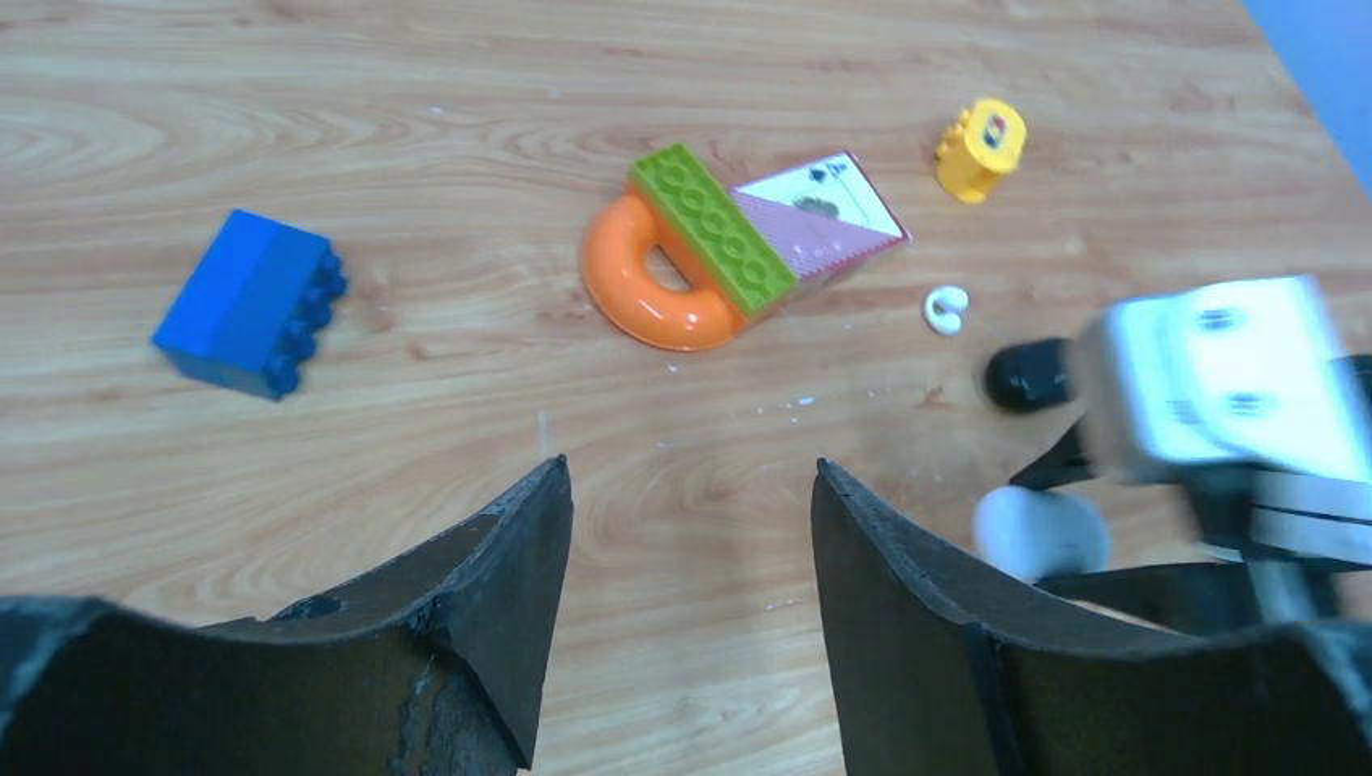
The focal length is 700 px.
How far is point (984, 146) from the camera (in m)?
0.421
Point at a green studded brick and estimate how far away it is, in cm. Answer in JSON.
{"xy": [711, 227], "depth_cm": 34.7}
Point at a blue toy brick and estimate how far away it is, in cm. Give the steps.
Position in the image: (253, 303)
Endpoints: (214, 383), (292, 227)
Apparent size = sqrt((292 - 214)^2 + (383 - 227)^2) = 174 px
Real size ≈ 6.8 cm
Distance = focal length * real size / apparent size = 700 * 6.8 / 174 = 27.4 cm
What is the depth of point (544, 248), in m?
0.346
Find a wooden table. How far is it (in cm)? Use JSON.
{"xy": [405, 97], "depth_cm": 35.8}
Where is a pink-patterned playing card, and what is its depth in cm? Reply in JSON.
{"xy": [824, 219], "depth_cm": 37.6}
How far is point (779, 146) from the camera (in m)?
0.417
